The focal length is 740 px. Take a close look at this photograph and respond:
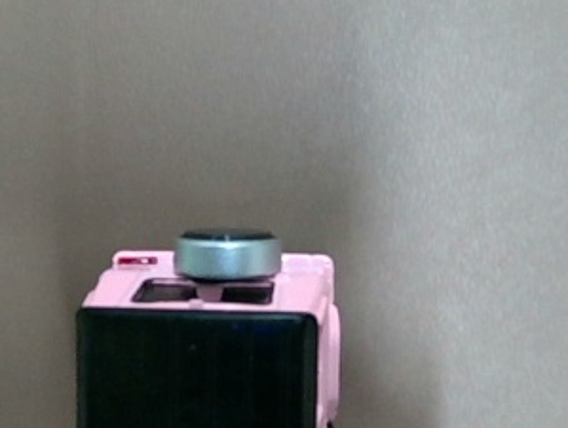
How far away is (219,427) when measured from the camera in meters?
0.12

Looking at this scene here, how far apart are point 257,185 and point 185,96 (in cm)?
2.7

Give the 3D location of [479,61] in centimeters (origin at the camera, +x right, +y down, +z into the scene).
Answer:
(4.5, -3.5, 17.1)

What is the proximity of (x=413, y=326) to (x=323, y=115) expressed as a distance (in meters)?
0.05

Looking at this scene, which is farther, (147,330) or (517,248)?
(517,248)

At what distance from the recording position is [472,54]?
6.72 inches

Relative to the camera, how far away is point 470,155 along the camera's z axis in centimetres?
17.2

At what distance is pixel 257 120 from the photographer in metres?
0.17

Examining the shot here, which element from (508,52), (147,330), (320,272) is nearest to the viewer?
(147,330)

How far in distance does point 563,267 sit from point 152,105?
0.337 feet

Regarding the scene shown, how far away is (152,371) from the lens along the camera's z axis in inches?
4.84

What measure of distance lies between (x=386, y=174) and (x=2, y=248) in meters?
0.09

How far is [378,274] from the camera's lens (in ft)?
0.57

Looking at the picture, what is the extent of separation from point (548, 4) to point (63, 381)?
14.4 centimetres

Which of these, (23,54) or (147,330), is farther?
(23,54)

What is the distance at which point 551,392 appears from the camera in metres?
0.17

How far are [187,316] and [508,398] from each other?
0.09 m

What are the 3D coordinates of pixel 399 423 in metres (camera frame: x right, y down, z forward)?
(0.027, 0.049, 0.175)

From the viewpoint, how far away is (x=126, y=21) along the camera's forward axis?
172mm

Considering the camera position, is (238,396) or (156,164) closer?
(238,396)

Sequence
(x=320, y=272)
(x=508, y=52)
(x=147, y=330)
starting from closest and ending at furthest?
(x=147, y=330), (x=320, y=272), (x=508, y=52)

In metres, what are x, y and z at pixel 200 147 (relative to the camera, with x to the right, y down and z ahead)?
(-0.020, -0.016, 0.173)

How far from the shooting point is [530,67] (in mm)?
171
